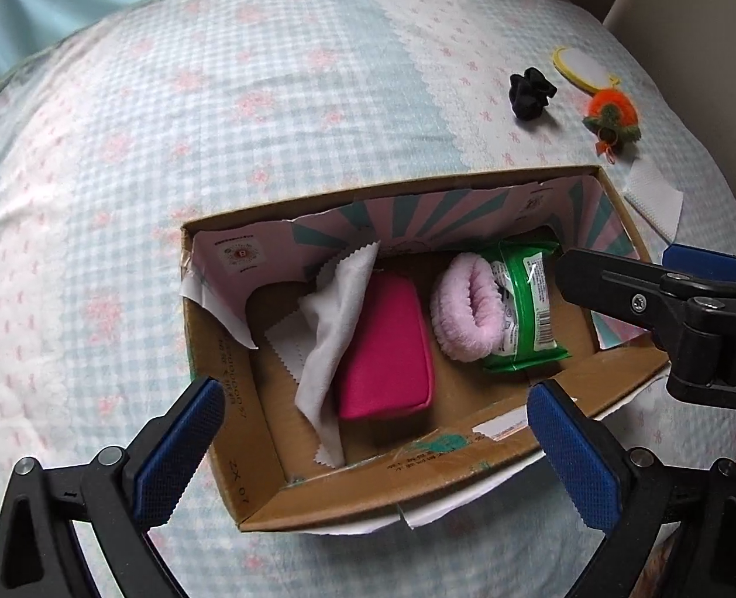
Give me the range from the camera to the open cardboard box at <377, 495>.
The open cardboard box at <377, 495> sits about 16.2 cm away.

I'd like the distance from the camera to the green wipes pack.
I'd say 25.2 cm.

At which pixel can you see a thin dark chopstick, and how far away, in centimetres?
I can't see the thin dark chopstick here.

